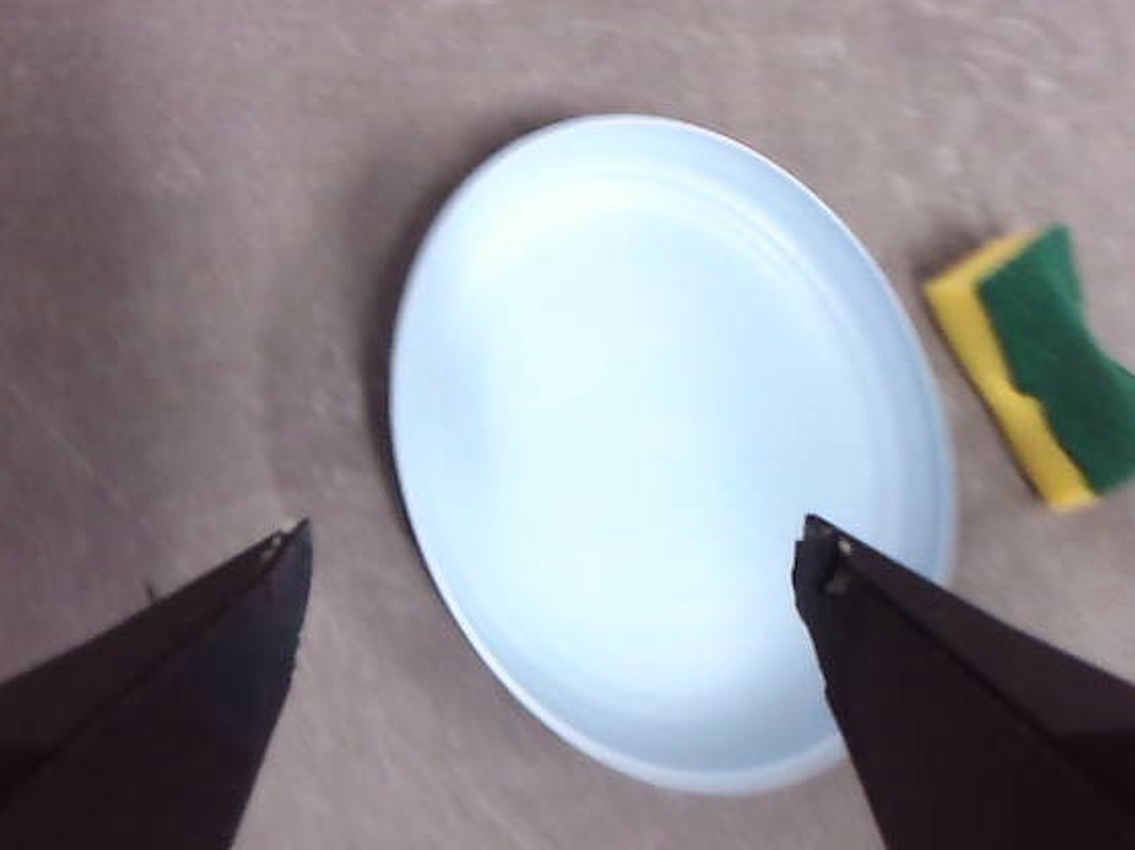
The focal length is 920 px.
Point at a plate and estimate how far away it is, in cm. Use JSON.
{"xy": [655, 360], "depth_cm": 30.6}
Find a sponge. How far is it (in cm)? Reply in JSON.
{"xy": [1081, 421], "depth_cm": 35.0}
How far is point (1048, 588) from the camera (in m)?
0.367
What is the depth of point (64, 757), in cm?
7.6
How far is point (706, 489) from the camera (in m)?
0.301
